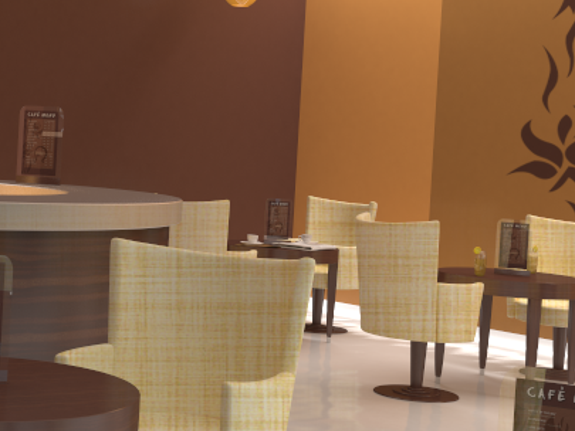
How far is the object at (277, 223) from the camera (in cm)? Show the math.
Opposite edges: (280, 199), (277, 242)
Actual span ≈ 31.1 cm
Apparent span = √((280 - 277)² + (242 - 199)²) = 43 px
Focal length ≈ 1260 px
Depth = focal length × actual span / apparent span = 1260 × 31.1 / 43 = 911.3 cm
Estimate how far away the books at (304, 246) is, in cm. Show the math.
Opposite edges: (274, 243), (335, 249)
Actual span ≈ 43.6 cm
Apparent span = √((335 - 274)² + (249 - 243)²) = 61 px
Depth = focal length × actual span / apparent span = 1260 × 43.6 / 61 = 900.6 cm
